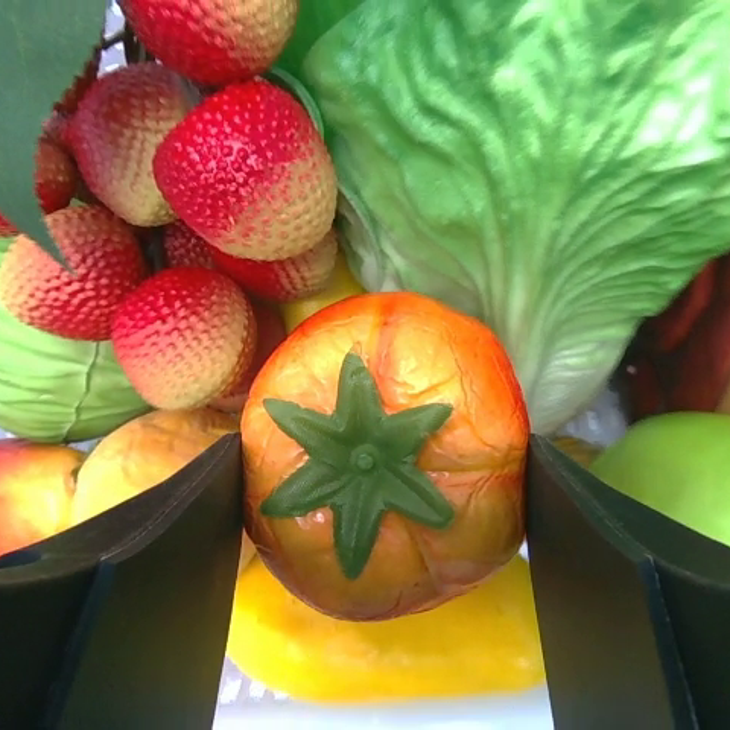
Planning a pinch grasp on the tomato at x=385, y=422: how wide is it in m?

around 0.061 metres

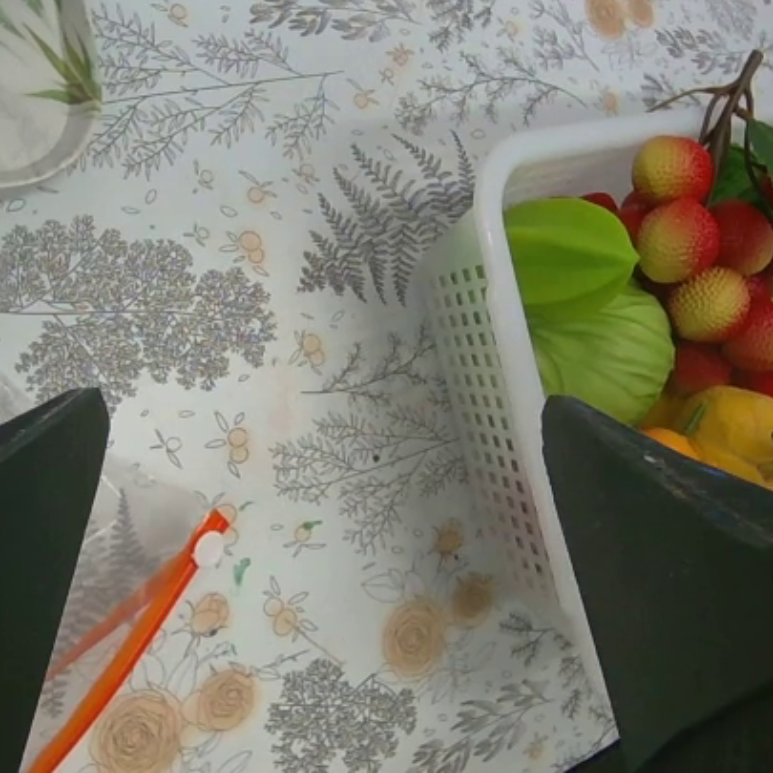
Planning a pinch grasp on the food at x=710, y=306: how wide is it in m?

around 0.036 metres

